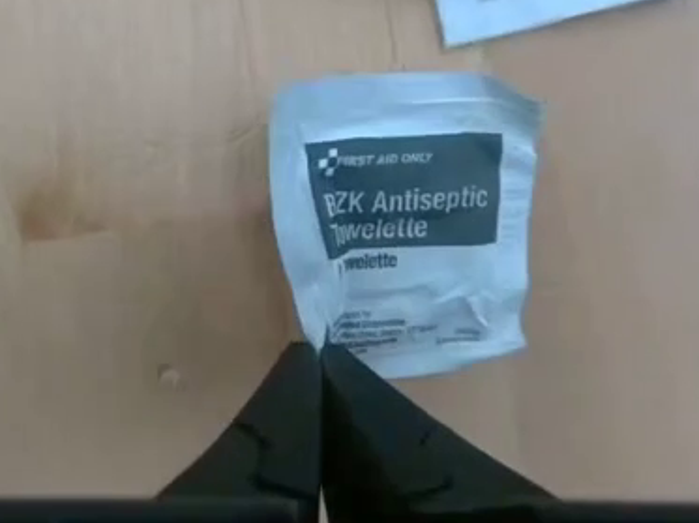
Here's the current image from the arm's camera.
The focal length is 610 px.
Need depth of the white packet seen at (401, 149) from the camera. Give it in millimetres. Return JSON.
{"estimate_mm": 110}
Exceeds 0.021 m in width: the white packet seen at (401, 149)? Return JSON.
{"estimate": true}
